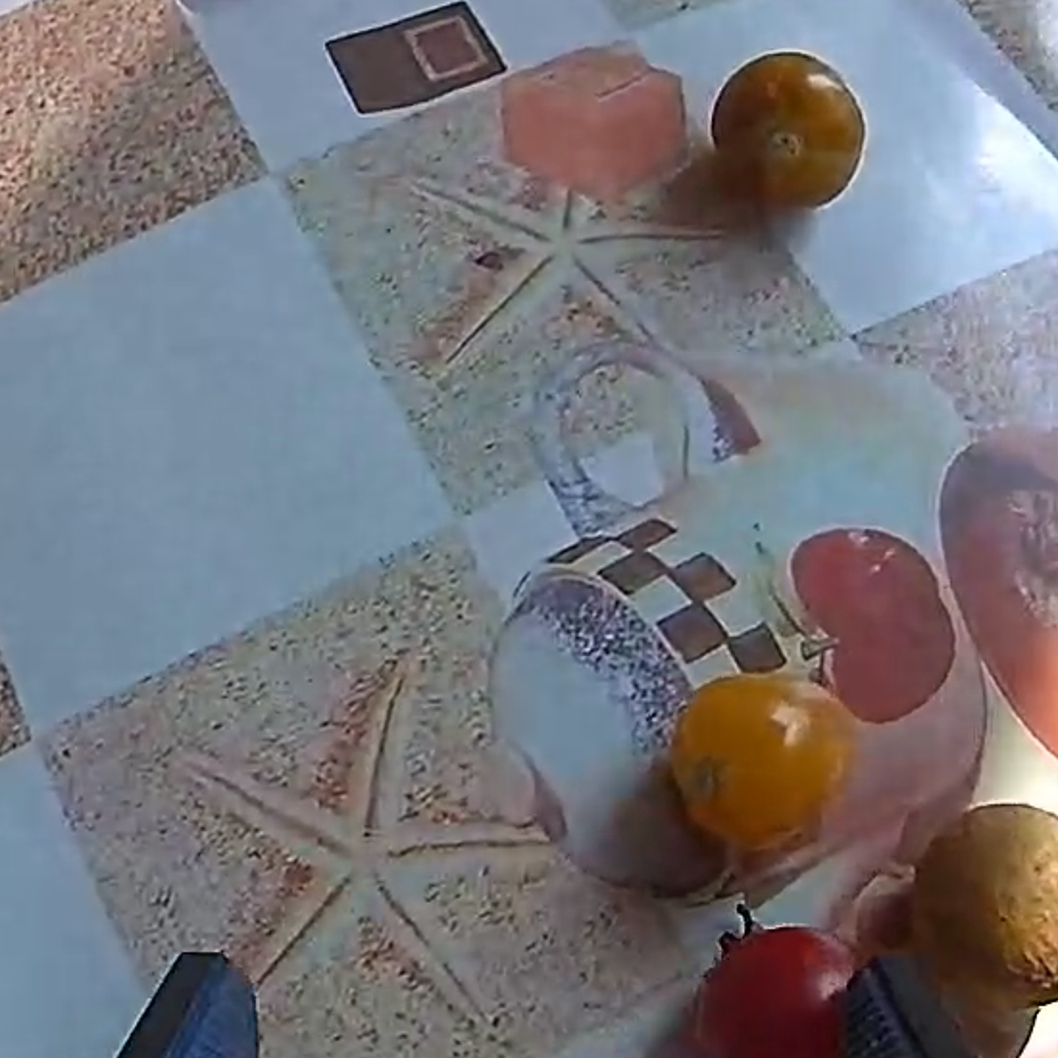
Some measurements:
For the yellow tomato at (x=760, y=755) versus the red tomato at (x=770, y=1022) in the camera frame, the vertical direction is up.
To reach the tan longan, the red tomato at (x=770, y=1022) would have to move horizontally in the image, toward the right.
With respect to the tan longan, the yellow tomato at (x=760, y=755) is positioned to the left in the frame.
